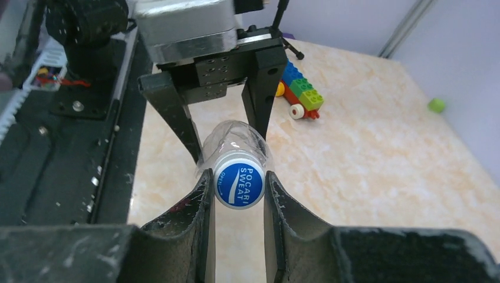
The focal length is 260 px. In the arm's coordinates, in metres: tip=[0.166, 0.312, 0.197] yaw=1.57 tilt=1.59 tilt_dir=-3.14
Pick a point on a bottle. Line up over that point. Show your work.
Bottle: pixel (236, 156)
Going straight down, the gripper lands at: (243, 178)
Offset right in the picture ~ -0.008 m
Offset up in the picture ~ 0.003 m
Picture right, in the arm's axes = (cos(yaw), sin(yaw)) = (cos(1.57), sin(1.57)) = (0.001, 1.000)
Picture up, in the arm's axes = (-sin(yaw), cos(yaw)) = (-1.000, 0.001)
Move = offset right * picture right + offset up * picture up = -0.008 * (0.001, 1.000) + 0.003 * (-1.000, 0.001) = (-0.003, -0.008) m
Goal = tip + move = (0.166, 0.312) + (-0.003, -0.008) = (0.163, 0.304) m
Distance to move = sqrt((-0.003)**2 + (-0.008)**2) = 0.009 m
Lined up already (within 0.02 m)? 0.009 < 0.02, so yes
